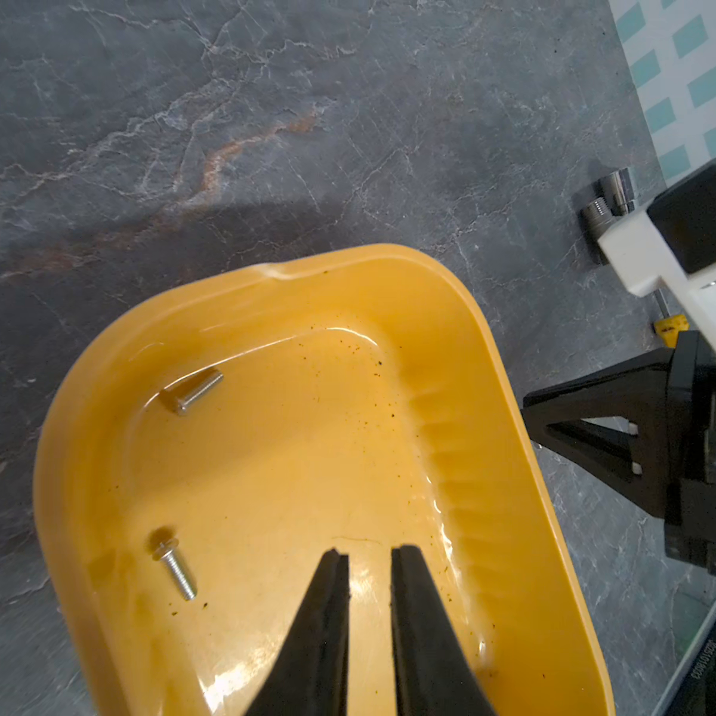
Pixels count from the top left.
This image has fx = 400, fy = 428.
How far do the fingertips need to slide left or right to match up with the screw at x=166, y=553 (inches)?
3.0 in left

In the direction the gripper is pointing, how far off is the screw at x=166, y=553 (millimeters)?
43 mm

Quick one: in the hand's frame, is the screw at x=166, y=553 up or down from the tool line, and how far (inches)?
2.0 in down

